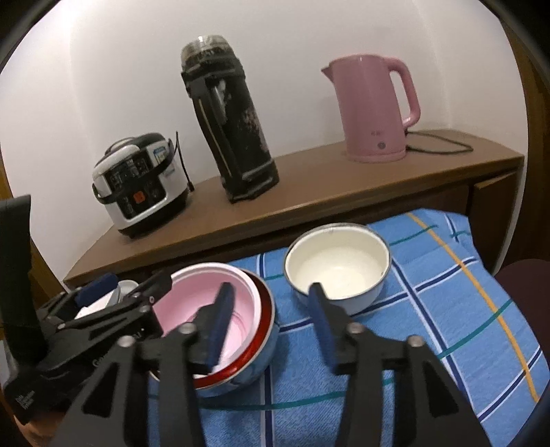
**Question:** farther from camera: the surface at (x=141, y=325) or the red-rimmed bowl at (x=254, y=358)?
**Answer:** The red-rimmed bowl at (x=254, y=358).

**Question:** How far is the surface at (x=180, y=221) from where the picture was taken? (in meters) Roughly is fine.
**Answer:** 0.41 m.

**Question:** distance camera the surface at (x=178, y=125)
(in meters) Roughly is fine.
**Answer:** 0.58 m.

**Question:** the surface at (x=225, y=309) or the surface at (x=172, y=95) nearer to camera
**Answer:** The surface at (x=225, y=309).

